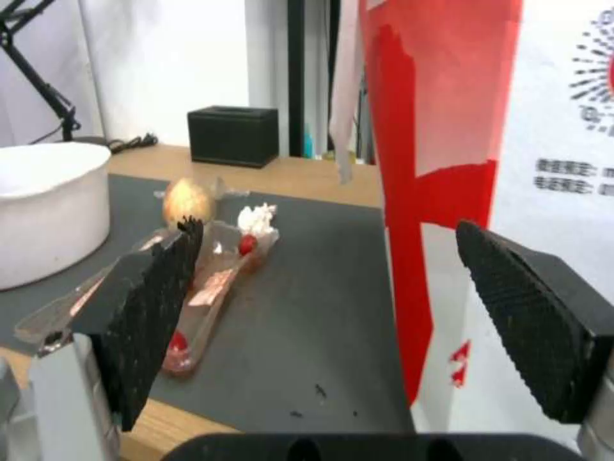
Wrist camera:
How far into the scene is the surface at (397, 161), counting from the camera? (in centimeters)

20.9 cm

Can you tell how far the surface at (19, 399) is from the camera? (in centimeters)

6.8 cm

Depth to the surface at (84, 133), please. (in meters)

1.012 m

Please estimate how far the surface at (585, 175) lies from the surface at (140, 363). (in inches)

7.2 in

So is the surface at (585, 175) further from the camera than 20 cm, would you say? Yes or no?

no

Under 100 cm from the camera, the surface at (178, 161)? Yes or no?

yes

